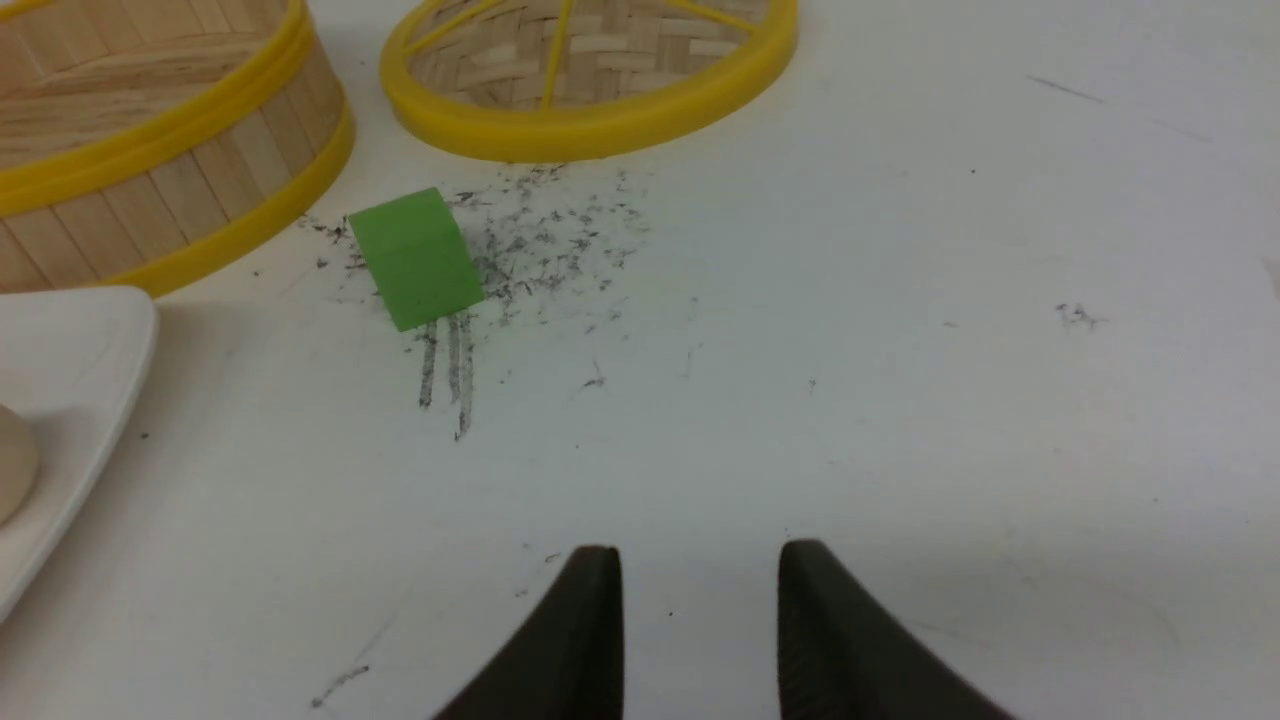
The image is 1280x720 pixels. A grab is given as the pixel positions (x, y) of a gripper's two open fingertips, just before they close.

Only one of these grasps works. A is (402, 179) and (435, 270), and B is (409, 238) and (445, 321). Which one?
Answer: B

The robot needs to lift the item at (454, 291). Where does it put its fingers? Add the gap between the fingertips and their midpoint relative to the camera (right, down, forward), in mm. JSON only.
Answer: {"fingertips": [[352, 304], [494, 253]], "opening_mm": 57, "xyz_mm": [-90, -38, 348]}

